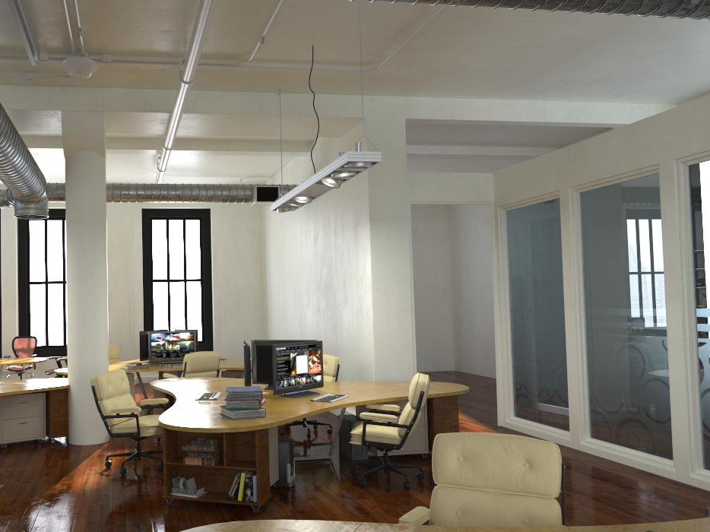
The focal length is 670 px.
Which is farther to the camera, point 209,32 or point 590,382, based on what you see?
point 590,382

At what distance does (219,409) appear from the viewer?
612cm

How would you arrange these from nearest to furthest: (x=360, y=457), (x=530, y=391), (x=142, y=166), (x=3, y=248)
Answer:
(x=360, y=457) → (x=530, y=391) → (x=142, y=166) → (x=3, y=248)

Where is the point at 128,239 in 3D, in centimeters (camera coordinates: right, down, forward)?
(-498, -59, 1430)

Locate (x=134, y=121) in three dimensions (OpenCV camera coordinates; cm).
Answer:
(-287, -190, 851)

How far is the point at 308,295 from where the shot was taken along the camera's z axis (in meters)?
11.9

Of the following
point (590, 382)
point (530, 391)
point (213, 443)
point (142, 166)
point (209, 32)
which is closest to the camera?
point (213, 443)

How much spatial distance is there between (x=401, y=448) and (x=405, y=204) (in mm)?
3887

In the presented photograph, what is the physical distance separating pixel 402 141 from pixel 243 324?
24.4ft

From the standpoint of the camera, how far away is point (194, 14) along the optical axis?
6190mm

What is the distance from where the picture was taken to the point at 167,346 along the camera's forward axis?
1088cm

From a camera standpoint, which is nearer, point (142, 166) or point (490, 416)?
point (490, 416)

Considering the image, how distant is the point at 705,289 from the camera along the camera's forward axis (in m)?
6.60

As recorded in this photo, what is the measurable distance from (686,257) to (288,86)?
471 cm

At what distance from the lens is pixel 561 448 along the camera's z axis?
8.16m

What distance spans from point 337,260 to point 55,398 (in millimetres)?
4536

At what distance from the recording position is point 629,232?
293 inches

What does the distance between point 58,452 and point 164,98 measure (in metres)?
4.52

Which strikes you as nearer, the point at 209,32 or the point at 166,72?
the point at 209,32

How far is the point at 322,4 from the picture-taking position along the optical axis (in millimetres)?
6274

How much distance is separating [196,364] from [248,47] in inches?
184

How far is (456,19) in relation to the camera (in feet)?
22.6

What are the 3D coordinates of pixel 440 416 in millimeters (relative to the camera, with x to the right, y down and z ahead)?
(884, 1596, 7412)
